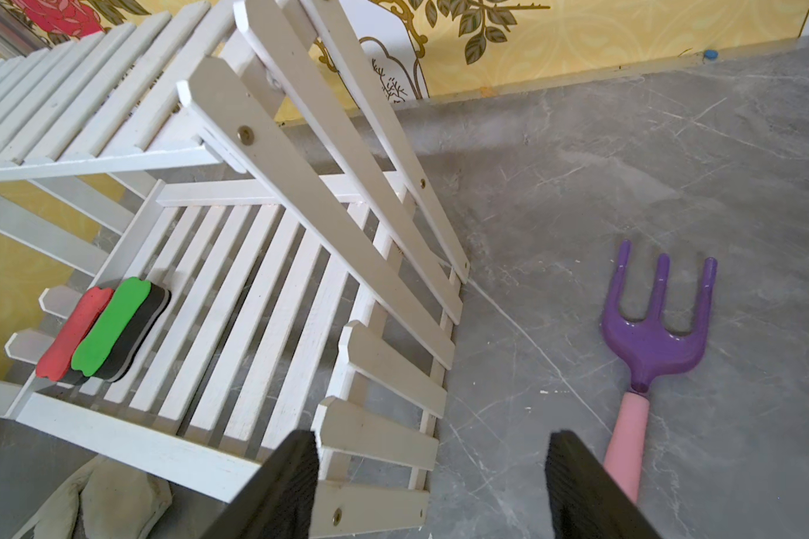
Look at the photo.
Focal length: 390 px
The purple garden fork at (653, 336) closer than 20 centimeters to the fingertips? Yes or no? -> no
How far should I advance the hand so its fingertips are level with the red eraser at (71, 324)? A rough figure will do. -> ~18 centimeters
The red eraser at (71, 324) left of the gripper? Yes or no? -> yes
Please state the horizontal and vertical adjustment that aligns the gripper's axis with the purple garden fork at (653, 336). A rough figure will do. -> 18 centimeters to the right and 12 centimeters down
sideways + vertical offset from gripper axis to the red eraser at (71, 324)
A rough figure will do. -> 28 centimeters to the left and 12 centimeters down
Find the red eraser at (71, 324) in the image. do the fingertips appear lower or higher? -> lower
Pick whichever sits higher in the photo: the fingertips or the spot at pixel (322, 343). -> the spot at pixel (322, 343)
